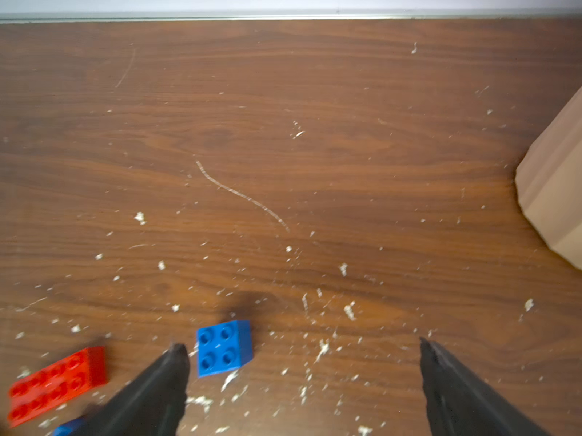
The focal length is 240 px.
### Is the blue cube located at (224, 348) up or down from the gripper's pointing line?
down

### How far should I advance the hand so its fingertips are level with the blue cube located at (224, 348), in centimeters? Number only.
6.2

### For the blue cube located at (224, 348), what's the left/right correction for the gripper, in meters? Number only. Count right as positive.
-0.056

